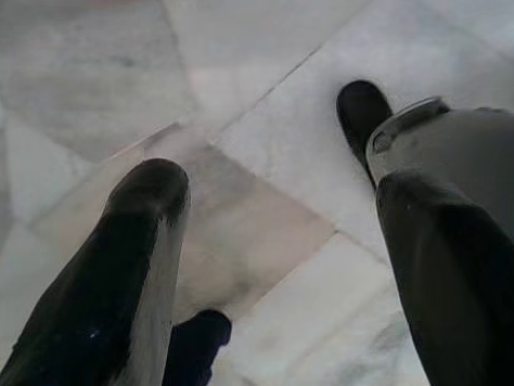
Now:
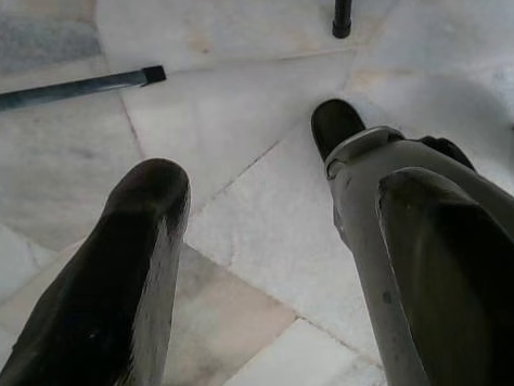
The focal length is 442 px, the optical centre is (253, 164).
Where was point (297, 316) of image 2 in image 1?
[336, 230]
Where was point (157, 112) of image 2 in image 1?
[198, 16]
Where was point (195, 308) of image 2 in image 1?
[232, 221]
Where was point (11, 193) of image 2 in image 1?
[53, 103]
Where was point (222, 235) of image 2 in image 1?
[261, 145]
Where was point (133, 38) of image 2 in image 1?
out of view
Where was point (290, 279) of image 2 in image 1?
[329, 191]
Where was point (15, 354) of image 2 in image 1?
on the gripper
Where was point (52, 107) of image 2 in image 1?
[94, 14]
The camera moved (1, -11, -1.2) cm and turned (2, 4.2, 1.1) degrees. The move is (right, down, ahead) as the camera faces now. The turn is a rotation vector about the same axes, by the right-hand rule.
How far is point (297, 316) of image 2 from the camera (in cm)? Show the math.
Same point in image 1: (336, 230)
Lens distortion: small
Without the rotation = (336, 230) rotated by (-2, -4.2, -1.1) degrees = (305, 244)
Disparity in y = 244 − 316 = -72 px
Pixels from centre = 244 − 164 = 80 px
Depth = (focal length × move down − pixels from centre × move ahead) / disparity = (442 × (-11) − 80 × (-1.2)) / (-72) = (-4862 − (-96)) / (-72) = -4766 / (-72) = 66.2 cm
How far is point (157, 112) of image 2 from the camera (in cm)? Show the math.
Same point in image 1: (198, 16)
Lens distortion: small
Without the rotation = (198, 16) rotated by (-2, -4.2, -1.1) degrees = (163, 33)
Disparity in y = 33 − 112 = -79 px
Pixels from centre = 33 − 164 = -131 px
Depth = (focal length × move down − pixels from centre × move ahead) / disparity = (442 × (-11) − (-131) × (-1.2)) / (-79) = (-4862 − 157.2) / (-79) = -5019.2 / (-79) = 63.5 cm
